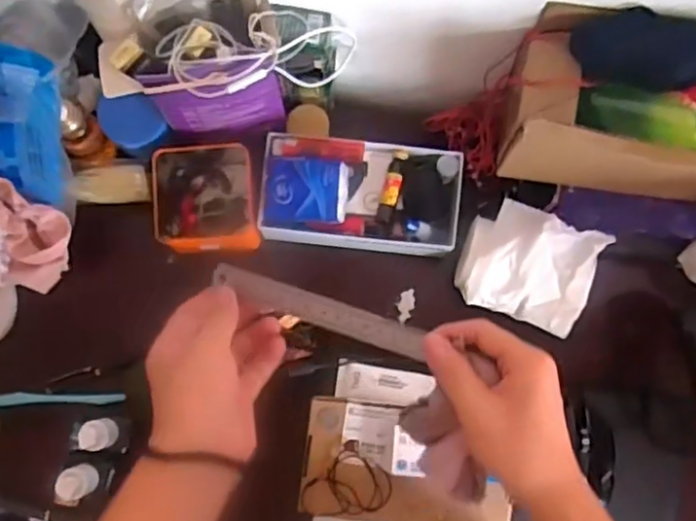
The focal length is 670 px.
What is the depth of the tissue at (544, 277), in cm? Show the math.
Endpoints: (464, 242), (591, 289)
True span ~ 12.8 cm
Span in the image = sqrt((591 - 464)**2 + (289 - 242)**2) = 135 px
Depth = focal length * true span / span in the image = 670 * 12.8 / 135 = 63.5 cm
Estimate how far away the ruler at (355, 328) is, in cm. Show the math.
Endpoints: (213, 278), (496, 372)
True span ~ 20.3 cm
Span in the image = sqrt((496 - 213)**2 + (372 - 278)**2) = 298 px
Depth = focal length * true span / span in the image = 670 * 20.3 / 298 = 45.6 cm
